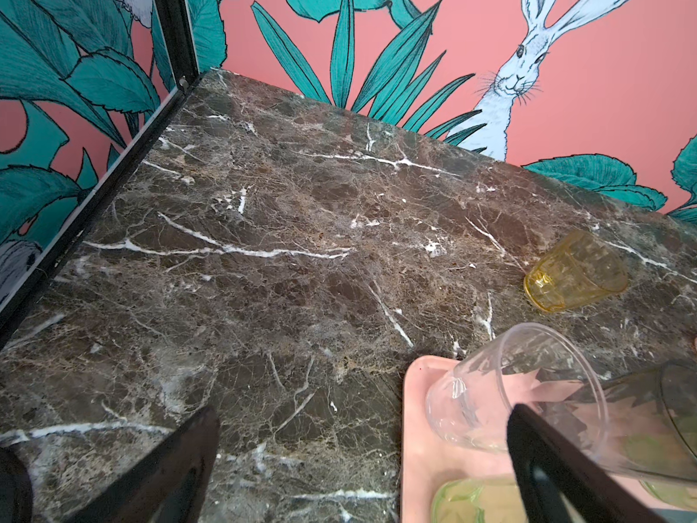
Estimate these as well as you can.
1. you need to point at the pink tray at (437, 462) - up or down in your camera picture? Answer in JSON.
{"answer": "down"}
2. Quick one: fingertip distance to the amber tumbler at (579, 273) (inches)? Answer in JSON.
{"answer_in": 14.3}
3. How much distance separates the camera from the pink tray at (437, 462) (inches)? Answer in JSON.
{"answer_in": 11.3}
